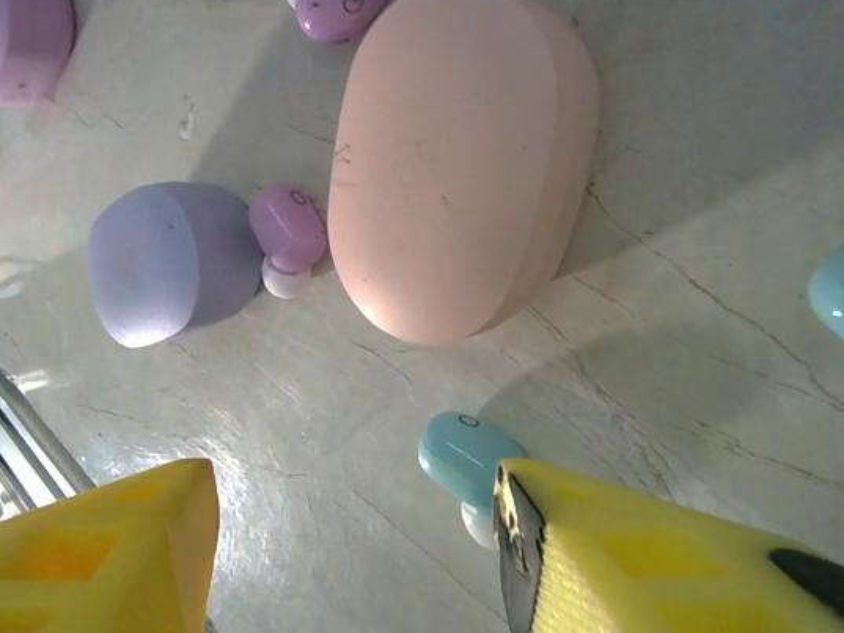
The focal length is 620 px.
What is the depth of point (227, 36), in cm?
16.4
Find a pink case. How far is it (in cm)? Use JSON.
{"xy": [464, 156], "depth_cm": 9.2}
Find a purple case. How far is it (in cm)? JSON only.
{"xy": [11, 25], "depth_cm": 20.1}
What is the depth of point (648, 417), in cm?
10.5
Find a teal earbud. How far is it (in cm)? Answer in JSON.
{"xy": [464, 453], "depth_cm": 11.8}
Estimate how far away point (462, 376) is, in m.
0.13
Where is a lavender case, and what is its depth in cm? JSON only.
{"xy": [157, 261], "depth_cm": 15.3}
